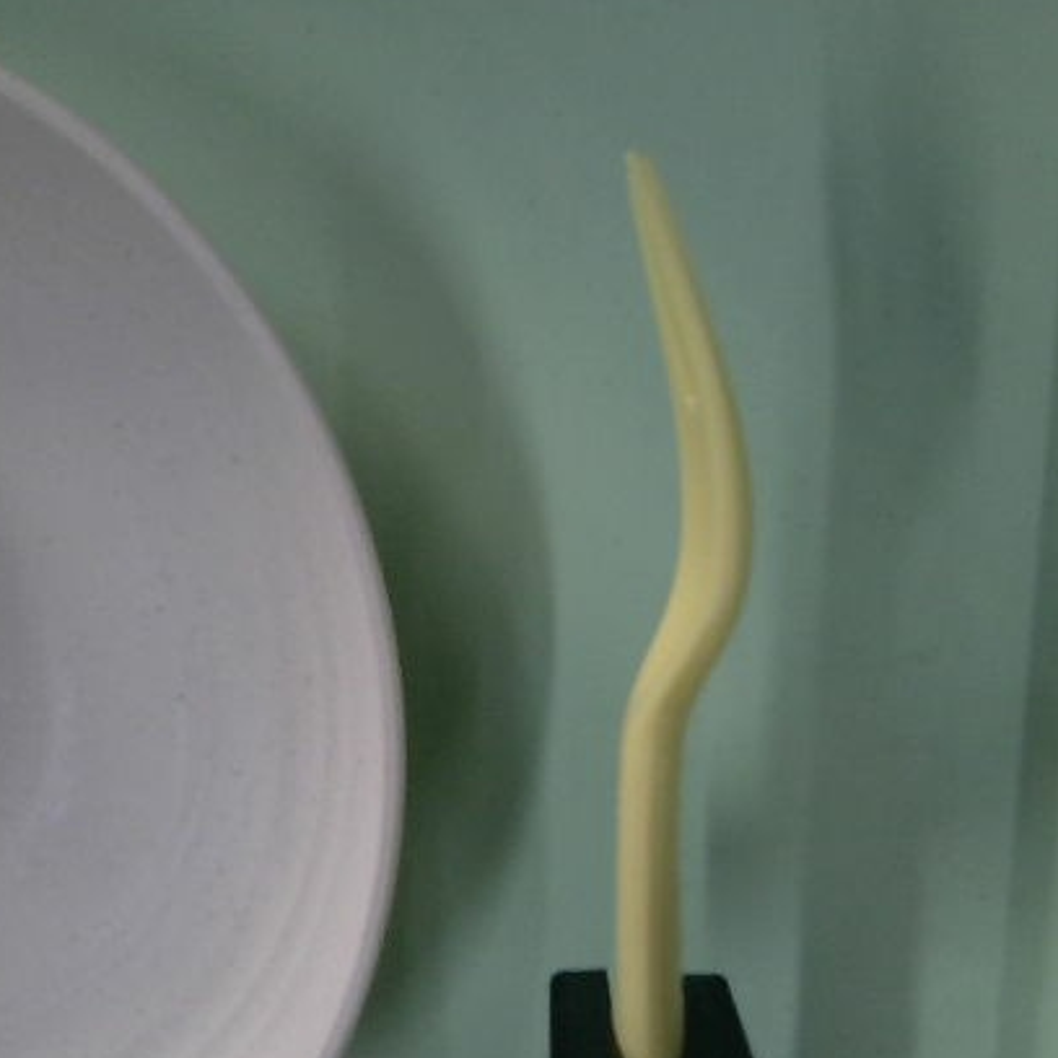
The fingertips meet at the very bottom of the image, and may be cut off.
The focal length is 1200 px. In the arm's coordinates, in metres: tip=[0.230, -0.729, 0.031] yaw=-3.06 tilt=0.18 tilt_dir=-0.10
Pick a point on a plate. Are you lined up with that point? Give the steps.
Plate: pixel (143, 794)
Where the gripper would land: (655, 991)
Error right in the image ≈ -0.080 m
Error up in the image ≈ 0.030 m
Image right, in the arm's axes = (cos(yaw), sin(yaw)) = (cos(-3.06), sin(-3.06)) = (-0.997, -0.082)
Image up, in the arm's axes = (-sin(yaw), cos(yaw)) = (0.082, -0.997)
Move = error right × image right + error up × image up = -0.080 × (-0.997, -0.082) + 0.030 × (0.082, -0.997) = (0.082, -0.023) m
Goal = tip + move = (0.230, -0.729) + (0.082, -0.023) = (0.312, -0.752) m
Distance to move = √(0.082² + (-0.023)²) = 0.085 m
Lined up (within 0.02 m)? 0.085 ≥ 0.02, so no
